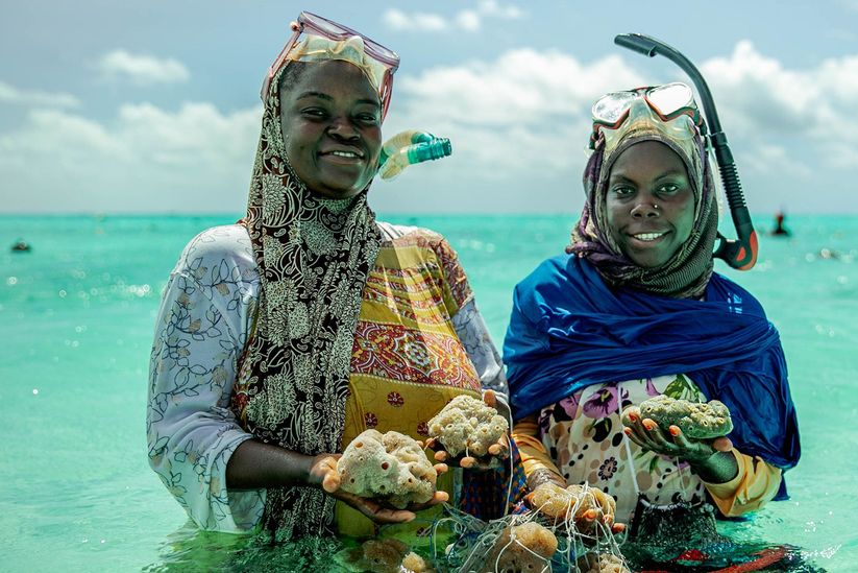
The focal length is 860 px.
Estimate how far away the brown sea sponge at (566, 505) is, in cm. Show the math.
Edge pixels: (528, 501), (614, 506)
True size ≈ 24.8 cm
Size in pixels = √((614 - 528)² + (506 - 501)²) = 86 px
Depth = focal length × true size / size in pixels = 860 × 24.8 / 86 = 248.0 cm
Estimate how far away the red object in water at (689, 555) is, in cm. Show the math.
Edge pixels: (676, 558), (707, 558)
True size ≈ 11.3 cm
Size in pixels = 707 - 676 = 31 px
Depth = focal length × true size / size in pixels = 860 × 11.3 / 31 = 313.5 cm
